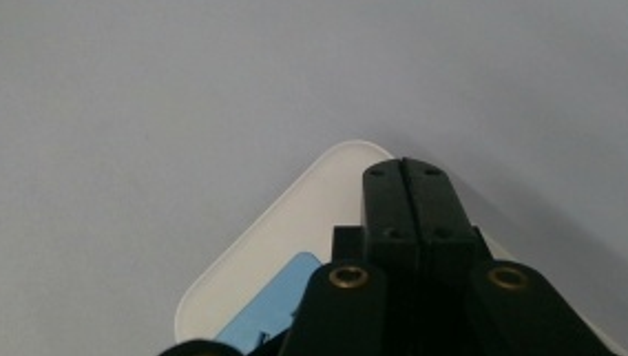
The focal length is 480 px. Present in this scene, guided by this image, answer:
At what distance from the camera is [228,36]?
0.607ft

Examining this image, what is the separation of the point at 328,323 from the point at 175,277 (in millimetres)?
106

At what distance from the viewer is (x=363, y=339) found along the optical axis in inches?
2.33

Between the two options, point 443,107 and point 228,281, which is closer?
point 228,281

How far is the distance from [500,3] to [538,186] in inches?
2.58

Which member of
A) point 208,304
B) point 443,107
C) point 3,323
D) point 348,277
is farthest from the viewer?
point 3,323

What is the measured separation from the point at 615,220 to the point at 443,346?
0.079 m

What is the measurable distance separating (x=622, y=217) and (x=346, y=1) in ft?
0.381

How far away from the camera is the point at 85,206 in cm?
17.8

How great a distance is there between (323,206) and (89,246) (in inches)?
3.78

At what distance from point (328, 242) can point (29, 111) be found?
6.01 inches

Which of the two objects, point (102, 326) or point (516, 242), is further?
point (102, 326)

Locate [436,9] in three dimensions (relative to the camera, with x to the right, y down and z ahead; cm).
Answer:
(4.3, -5.8, 16.2)

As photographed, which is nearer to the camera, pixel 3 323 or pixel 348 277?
pixel 348 277

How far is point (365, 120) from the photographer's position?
0.156 m

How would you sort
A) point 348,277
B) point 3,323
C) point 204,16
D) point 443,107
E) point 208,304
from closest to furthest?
point 348,277 → point 208,304 → point 443,107 → point 3,323 → point 204,16

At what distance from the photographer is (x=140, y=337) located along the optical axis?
155 millimetres

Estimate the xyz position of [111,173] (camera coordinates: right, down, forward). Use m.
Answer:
(-0.072, -0.002, 0.179)

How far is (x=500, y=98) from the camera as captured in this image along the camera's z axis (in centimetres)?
14.5

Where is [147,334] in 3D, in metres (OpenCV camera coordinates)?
(-0.051, 0.048, 0.154)

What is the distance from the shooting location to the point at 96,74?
19.9 cm

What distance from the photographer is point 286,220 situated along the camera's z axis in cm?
12.2

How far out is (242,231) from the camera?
0.155 metres
